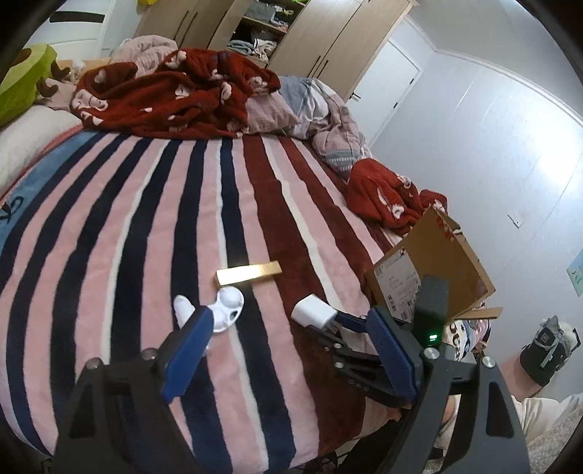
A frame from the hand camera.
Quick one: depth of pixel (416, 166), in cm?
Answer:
226.0 centimetres
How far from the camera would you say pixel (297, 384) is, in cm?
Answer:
21.2 centimetres
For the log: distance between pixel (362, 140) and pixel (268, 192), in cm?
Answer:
87.5 centimetres
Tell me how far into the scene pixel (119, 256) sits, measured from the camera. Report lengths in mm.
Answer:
209 millimetres
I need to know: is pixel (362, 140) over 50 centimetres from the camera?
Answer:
Yep
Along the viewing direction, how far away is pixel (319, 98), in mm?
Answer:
829 millimetres
